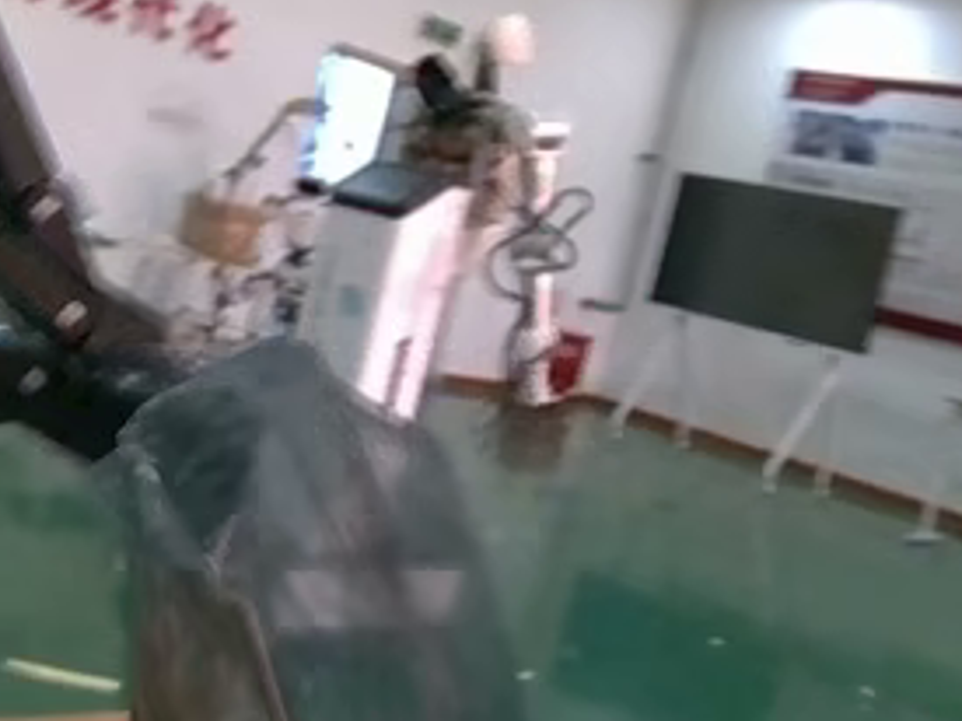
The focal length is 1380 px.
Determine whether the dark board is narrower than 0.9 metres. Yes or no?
Yes

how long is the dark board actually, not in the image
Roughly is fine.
1.2 metres

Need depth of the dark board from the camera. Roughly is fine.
7.3 metres

